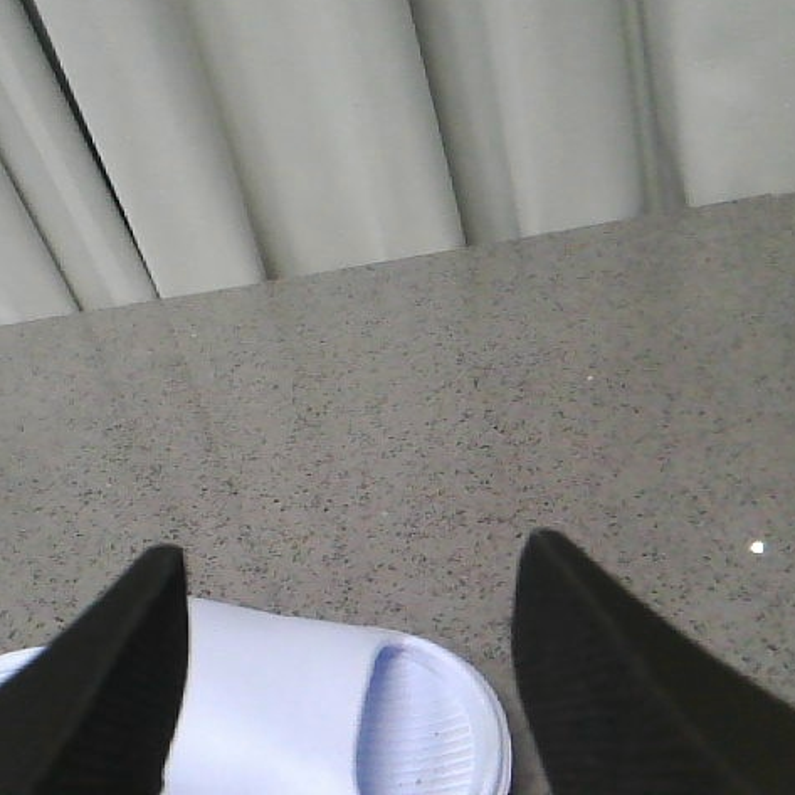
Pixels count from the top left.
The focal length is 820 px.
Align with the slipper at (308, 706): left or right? left
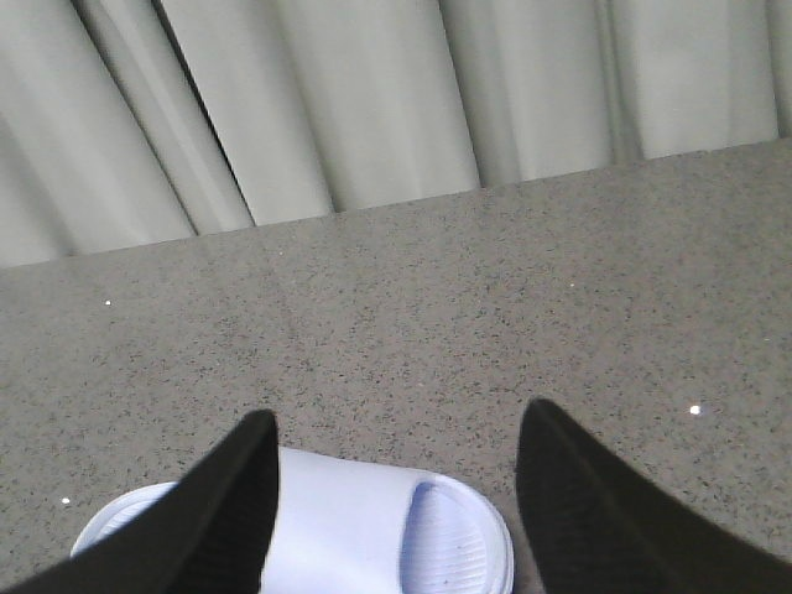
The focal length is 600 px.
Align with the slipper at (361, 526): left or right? left
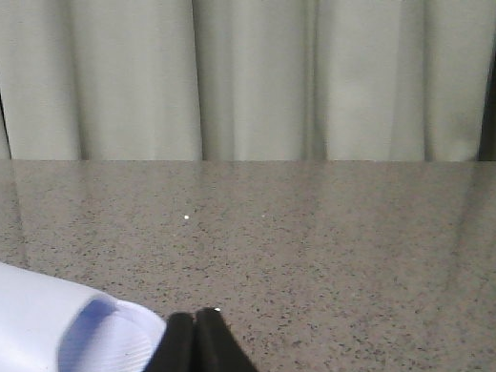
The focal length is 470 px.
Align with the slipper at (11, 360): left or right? left
